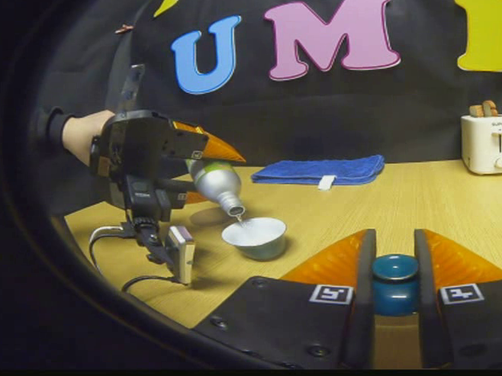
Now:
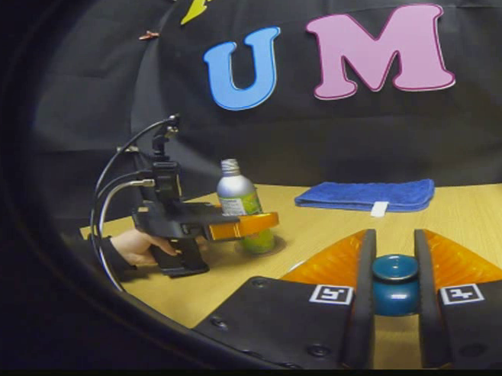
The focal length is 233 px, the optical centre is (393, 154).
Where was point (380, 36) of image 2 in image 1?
[330, 21]
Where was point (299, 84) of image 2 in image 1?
[256, 67]
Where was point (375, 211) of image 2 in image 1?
[322, 184]
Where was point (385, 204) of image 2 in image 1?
[332, 177]
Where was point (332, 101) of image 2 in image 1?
[285, 82]
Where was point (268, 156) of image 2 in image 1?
[229, 136]
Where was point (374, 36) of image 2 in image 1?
[326, 20]
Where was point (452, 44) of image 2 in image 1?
[400, 26]
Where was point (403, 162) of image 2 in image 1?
[351, 139]
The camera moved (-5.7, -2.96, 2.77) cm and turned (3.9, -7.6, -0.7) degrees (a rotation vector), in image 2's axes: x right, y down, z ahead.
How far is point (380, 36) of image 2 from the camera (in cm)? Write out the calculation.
Match in image 1: (330, 21)
Lens distortion: too large to triangulate
Estimated depth ≈ 49.1 cm
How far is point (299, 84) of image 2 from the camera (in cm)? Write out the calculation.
Match in image 1: (256, 67)
Lens distortion: too large to triangulate
Estimated depth ≈ 56.1 cm
